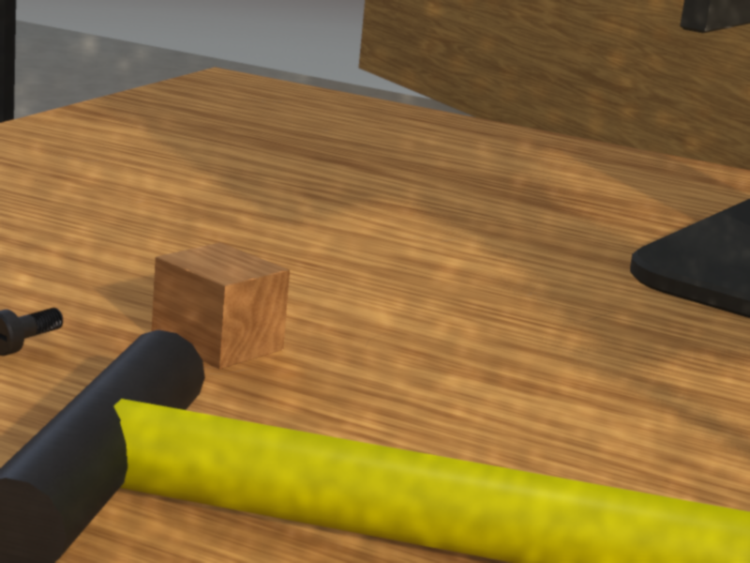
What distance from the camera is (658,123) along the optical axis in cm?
439.3

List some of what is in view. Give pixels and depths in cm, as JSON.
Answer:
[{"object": "bolt", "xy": [25, 327], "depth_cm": 50.7}]

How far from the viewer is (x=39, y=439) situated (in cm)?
39.1

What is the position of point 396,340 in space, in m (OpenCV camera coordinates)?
(0.008, 0.022, 0.555)

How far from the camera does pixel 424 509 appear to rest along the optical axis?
1.295 ft

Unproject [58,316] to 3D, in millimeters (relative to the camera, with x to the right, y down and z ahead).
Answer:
(-110, 12, 518)

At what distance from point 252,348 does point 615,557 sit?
177 mm

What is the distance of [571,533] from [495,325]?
19.8cm

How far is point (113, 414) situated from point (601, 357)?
0.215 meters

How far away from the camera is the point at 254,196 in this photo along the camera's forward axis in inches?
28.19

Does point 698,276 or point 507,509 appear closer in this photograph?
point 507,509

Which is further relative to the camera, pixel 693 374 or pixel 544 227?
pixel 544 227

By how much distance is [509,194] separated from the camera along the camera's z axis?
76.4cm

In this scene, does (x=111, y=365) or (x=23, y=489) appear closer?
(x=23, y=489)

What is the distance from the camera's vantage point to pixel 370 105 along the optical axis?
0.932m

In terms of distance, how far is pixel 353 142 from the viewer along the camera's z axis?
0.838 meters

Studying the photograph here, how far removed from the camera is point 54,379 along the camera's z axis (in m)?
0.491
